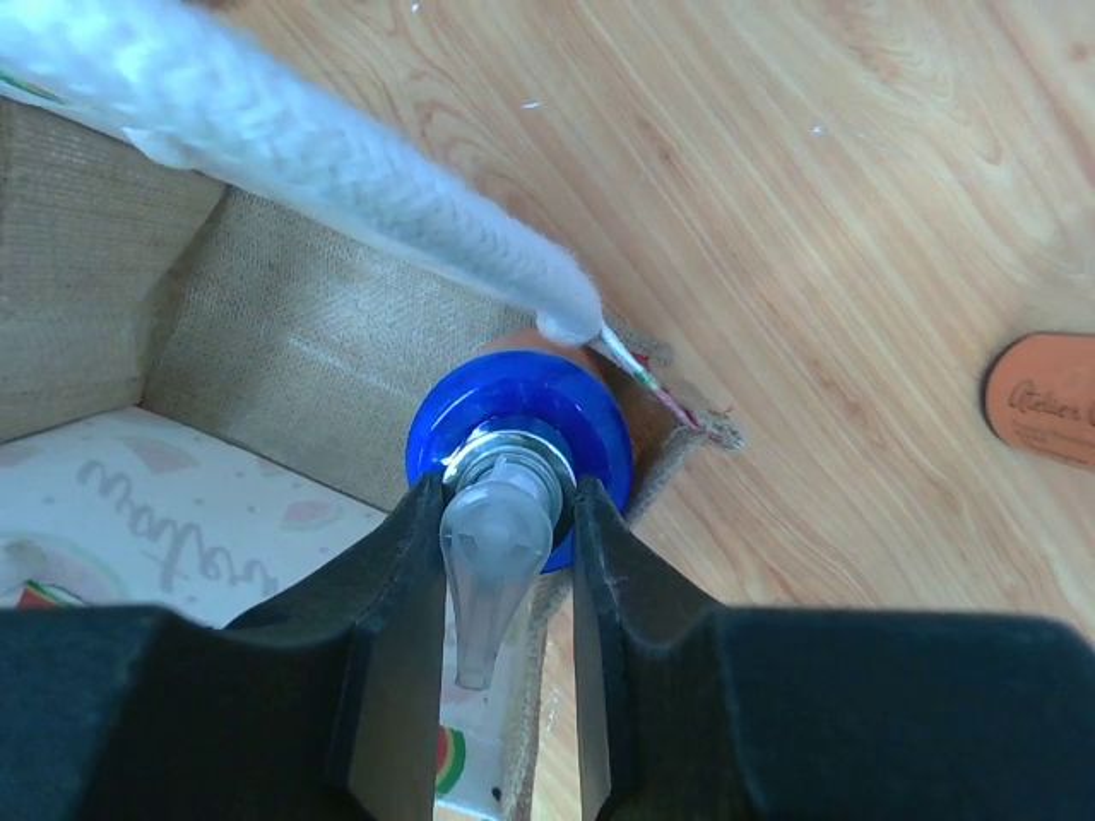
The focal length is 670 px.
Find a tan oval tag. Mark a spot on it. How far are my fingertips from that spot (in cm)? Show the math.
Where the fingertips would meet: pixel (514, 493), depth ≈ 14.9 cm
Tan oval tag: pixel (1044, 399), depth ≈ 26.3 cm
Ahead = object depth − fingertip depth = 26.3 − 14.9 = 11.4 cm
Right of the fingertips ≈ 20.7 cm
Down from the fingertips ≈ -2.2 cm
Straight-line distance = √(ahead² + right² + down²) = √(11.4² + 20.7² + (-2.2)²) = 23.7 cm
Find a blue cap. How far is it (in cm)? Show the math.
Location: (591, 430)
Edges: (419, 410), (628, 437)
Size in the image = √((628 − 419)² + (437 − 410)²) = 211 px
Actual size ≈ 5.3 cm
Depth = focal length × actual size ÷ size in the image = 670 × 5.3 ÷ 211 = 16.8 cm
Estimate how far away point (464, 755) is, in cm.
19.0
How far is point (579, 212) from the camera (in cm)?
29.7
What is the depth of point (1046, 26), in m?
0.280
